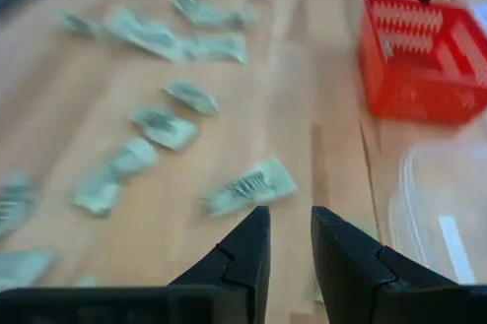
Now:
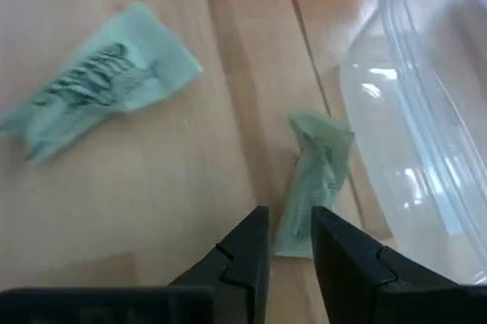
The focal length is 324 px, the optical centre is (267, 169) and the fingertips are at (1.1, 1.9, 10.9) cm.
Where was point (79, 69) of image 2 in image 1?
[240, 180]
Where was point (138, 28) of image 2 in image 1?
[271, 168]
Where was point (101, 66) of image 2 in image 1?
[250, 181]
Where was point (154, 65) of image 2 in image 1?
[273, 184]
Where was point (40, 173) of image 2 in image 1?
[212, 223]
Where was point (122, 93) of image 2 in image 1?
[256, 194]
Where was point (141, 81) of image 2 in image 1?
[266, 190]
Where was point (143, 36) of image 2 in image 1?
[272, 171]
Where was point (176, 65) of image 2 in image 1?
[284, 185]
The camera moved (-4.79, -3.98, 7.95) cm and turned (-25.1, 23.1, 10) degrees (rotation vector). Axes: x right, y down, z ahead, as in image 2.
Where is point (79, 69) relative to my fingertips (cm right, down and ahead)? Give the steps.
In image 1: (240, 180)
Lens distortion: small
Corrected for the turn = (240, 180) rotated by (25.1, -23.1, -10) degrees = (73, 40)
Shift in y = 40 - 69 = -29 px
Pixels from centre = 40 - 169 = -129 px
Depth = (focal length * move down - pixels from centre * move ahead) / shift = (324 * (-3.98) - (-129) * 7.95) / (-29) = (-1289.52 - (-1025.55)) / (-29) = -263.97 / (-29) = 9.1 cm
Right of the camera = (x - centre x) * depth / focal length = (79 - 267) * 9.1 / 324 = -5.3 cm
Down from the camera = (y - centre y) * depth / focal length = (69 - 169) * 9.1 / 324 = -2.8 cm
Offset = (right, down, depth) - fingertips = (-5.3, -2.8, 9.1) - (1.1, 1.9, 10.9) = (-6.4, -4.7, -1.8) cm
Is that point where the fingertips would close? no
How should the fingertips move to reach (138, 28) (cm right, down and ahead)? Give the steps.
In image 1: (271, 168)
Lens distortion: small, but the point shifts too little to triangulate reliably
Depth by eye ≈ 10.9 cm
Right of the camera = (x - centre x) * depth / focal length = (138 - 267) * 10.9 / 324 = -4.3 cm
Down from the camera = (y - centre y) * depth / focal length = (28 - 169) * 10.9 / 324 = -4.7 cm
Offset = (right, down, depth) - fingertips = (-4.3, -4.7, 10.9) - (1.1, 1.9, 10.9) = (-5.4, -6.6, 0.0) cm
Is that point where the fingertips would close? no
